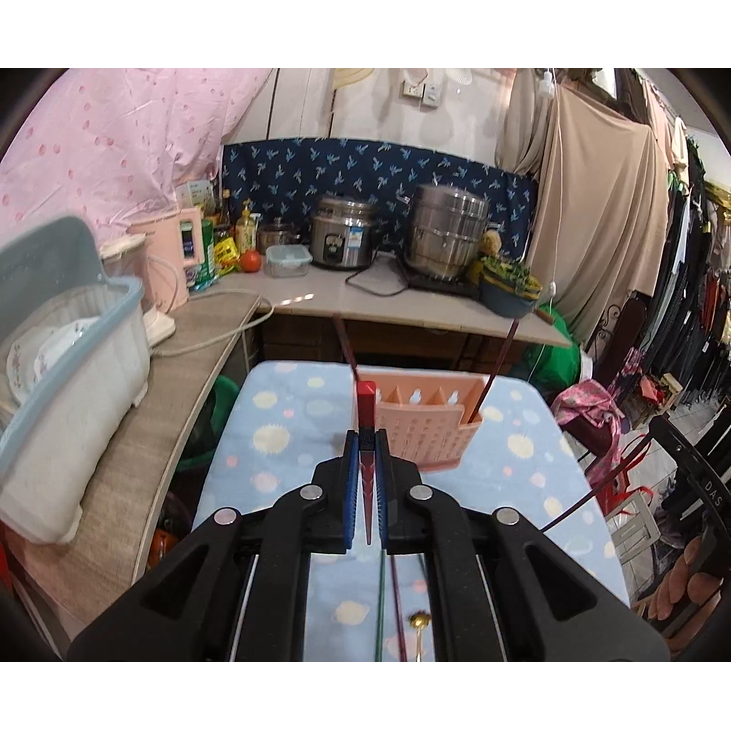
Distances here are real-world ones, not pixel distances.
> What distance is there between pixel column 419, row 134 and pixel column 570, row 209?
774 millimetres
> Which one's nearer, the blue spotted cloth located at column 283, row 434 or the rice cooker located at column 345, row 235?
The blue spotted cloth
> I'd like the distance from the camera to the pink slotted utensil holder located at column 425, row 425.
347 millimetres
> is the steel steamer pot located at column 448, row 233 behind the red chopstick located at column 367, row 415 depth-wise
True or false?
True
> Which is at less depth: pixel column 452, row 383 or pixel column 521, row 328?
Pixel column 452, row 383
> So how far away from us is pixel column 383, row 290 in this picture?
879 millimetres
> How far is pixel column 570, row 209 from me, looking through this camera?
881 millimetres
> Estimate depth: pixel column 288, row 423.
462 millimetres
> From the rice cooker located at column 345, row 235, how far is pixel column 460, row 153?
779 millimetres
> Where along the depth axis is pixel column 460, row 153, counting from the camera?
1005 millimetres
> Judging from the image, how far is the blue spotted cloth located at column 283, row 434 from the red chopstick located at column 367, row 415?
365 millimetres
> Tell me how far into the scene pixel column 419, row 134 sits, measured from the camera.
951 millimetres
